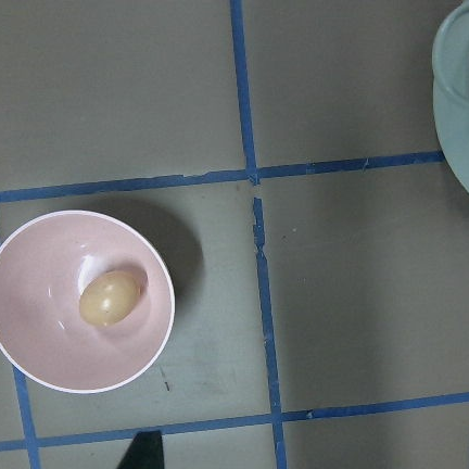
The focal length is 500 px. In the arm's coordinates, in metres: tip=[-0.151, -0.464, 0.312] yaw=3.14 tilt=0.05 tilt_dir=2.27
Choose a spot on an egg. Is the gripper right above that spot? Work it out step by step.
Egg: pixel (109, 299)
Where the gripper would land: (277, 275)
Offset right in the picture ≈ -0.145 m
Offset up in the picture ≈ -0.010 m
Picture right, in the arm's axes = (cos(yaw), sin(yaw)) = (cos(3.14), sin(3.14)) = (-1.000, 0.002)
Picture up, in the arm's axes = (-sin(yaw), cos(yaw)) = (-0.002, -1.000)
Move = offset right * picture right + offset up * picture up = -0.145 * (-1.000, 0.002) + (-0.010) * (-0.002, -1.000) = (0.145, 0.010) m
New position = tip + move = (-0.151, -0.464) + (0.145, 0.010) = (-0.006, -0.454) m
Length of the move = sqrt(0.145^2 + 0.010^2) = 0.145 m
Lined up (within 0.02 m)? 0.145 >= 0.02, so no
